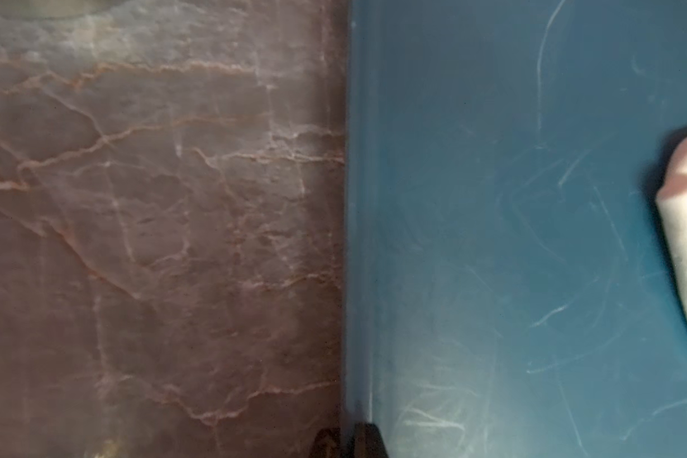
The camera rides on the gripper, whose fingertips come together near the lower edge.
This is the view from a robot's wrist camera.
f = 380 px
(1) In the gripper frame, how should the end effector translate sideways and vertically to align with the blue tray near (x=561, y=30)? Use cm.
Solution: right 6.0, then up 8.8
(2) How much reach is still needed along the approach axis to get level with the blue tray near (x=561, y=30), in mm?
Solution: 56
